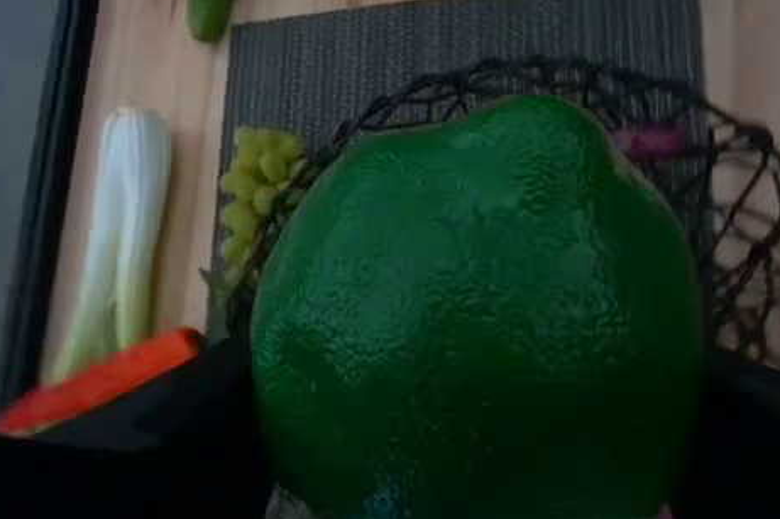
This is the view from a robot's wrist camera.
Determine how far the end effector tips are from the green lime.
Options: 7.4 centimeters | 2.9 centimeters | 4.6 centimeters
4.6 centimeters
